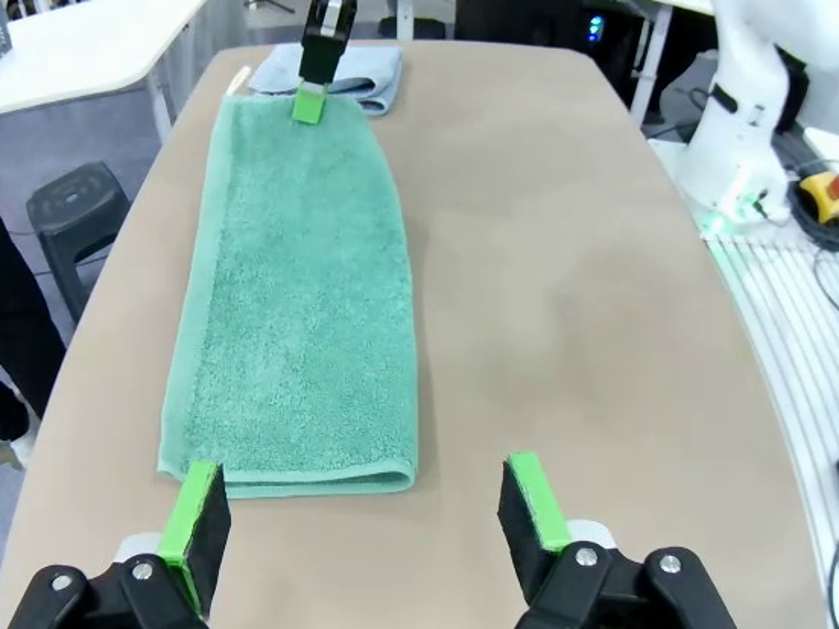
the mint green towel seen at (298,301)_width (metres): 0.186
the blue-grey towel seen at (367,79) z-depth (metres): 0.642
the tabletop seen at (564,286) camera depth (metres): 0.454
